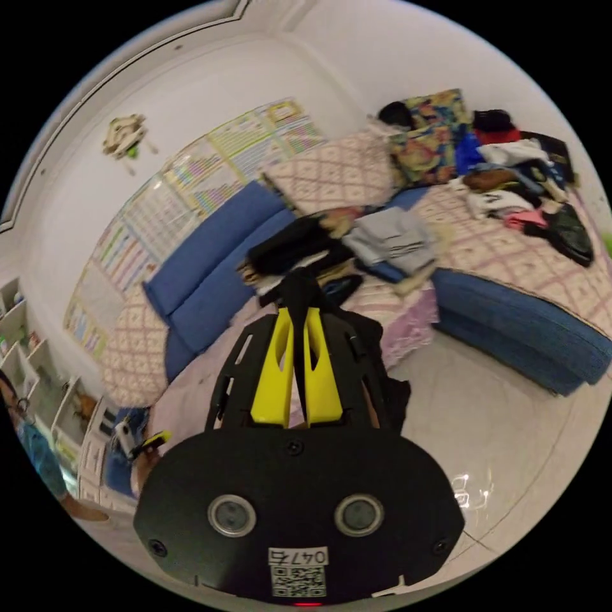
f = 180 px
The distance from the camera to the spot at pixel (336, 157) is 0.86 m.
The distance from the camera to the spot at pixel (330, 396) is 0.07 m.
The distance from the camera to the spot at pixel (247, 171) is 0.99 m.
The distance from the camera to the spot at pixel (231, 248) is 0.90 m.
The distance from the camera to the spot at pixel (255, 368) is 0.08 m.
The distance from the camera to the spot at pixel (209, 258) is 0.89 m.
